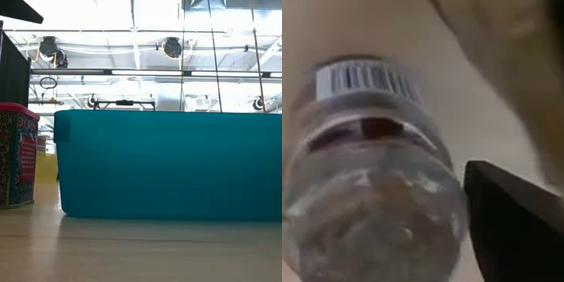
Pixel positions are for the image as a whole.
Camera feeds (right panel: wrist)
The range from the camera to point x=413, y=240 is 95 mm.
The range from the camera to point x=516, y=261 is 92 mm.
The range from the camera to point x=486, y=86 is 149 mm.
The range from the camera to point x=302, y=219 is 89 mm.
